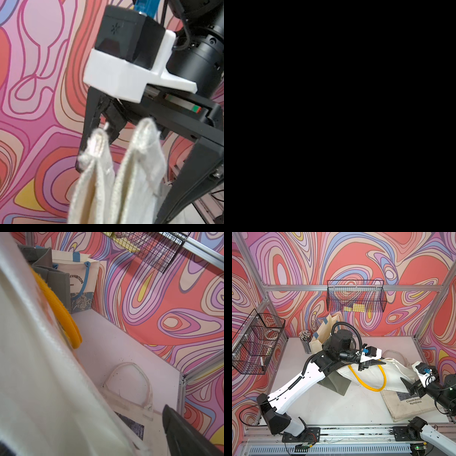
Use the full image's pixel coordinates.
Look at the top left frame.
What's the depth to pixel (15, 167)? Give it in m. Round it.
0.63 m
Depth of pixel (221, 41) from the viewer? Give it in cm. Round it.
24 cm
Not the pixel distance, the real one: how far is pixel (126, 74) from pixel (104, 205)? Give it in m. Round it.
0.09 m
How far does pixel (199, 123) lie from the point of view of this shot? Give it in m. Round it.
0.19 m
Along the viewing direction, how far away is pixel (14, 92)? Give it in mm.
563 mm
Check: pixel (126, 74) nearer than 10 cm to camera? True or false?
false
